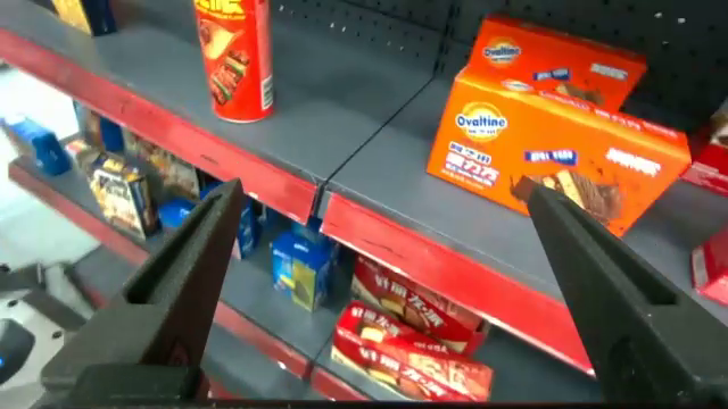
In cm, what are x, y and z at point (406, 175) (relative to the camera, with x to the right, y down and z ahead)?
(4.2, -2.7, 37.4)

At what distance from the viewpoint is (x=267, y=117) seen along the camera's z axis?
0.416 meters

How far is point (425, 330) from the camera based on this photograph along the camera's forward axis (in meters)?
0.675

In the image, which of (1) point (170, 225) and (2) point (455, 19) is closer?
(2) point (455, 19)

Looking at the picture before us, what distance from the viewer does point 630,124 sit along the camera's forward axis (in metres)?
0.286

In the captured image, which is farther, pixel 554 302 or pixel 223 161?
pixel 223 161

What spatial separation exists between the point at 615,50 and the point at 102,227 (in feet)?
3.061

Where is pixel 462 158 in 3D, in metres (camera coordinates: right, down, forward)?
(0.090, -0.041, 0.346)

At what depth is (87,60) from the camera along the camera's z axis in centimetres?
44.5

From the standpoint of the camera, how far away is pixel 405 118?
450mm

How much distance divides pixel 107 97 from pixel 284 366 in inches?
20.16

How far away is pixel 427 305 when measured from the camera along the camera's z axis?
639 mm

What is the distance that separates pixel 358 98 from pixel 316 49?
142 mm

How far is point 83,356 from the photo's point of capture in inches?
2.59

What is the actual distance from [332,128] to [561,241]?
33.6 centimetres

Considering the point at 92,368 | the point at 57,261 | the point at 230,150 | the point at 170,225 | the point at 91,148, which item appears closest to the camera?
the point at 92,368

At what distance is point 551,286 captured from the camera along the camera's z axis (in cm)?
30.2

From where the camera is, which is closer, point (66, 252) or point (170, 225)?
point (170, 225)

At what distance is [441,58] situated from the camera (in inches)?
20.79

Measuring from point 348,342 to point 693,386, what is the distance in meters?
0.572

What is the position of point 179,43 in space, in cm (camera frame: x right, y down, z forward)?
(-25.1, -21.7, 51.0)

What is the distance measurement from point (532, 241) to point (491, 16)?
273mm

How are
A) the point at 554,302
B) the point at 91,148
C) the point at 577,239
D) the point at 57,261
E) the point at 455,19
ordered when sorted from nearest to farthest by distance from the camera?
the point at 577,239
the point at 554,302
the point at 455,19
the point at 91,148
the point at 57,261
